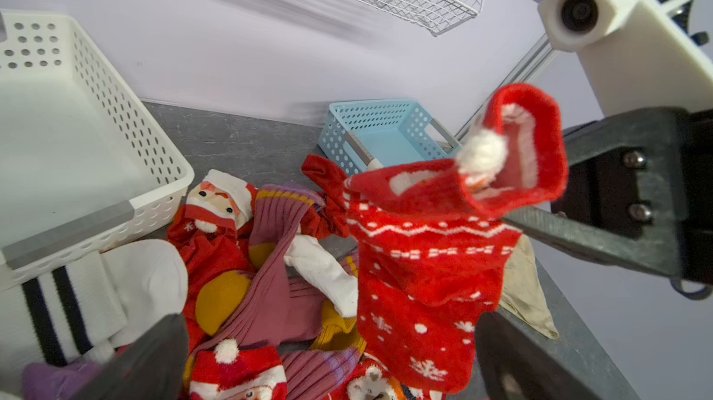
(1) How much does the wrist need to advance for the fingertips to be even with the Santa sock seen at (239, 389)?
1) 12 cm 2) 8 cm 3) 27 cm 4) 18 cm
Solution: 2
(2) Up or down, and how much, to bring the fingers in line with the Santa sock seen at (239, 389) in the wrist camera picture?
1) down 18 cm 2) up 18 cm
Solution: 1
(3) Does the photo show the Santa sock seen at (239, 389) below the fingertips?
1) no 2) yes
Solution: 2
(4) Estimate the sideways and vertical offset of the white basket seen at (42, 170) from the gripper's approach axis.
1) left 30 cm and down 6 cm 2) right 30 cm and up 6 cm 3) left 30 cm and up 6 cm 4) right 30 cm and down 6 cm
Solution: 1
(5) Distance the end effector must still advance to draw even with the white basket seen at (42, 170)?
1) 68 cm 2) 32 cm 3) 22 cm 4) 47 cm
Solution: 3
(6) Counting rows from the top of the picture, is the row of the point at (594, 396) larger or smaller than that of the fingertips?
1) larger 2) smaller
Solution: 1
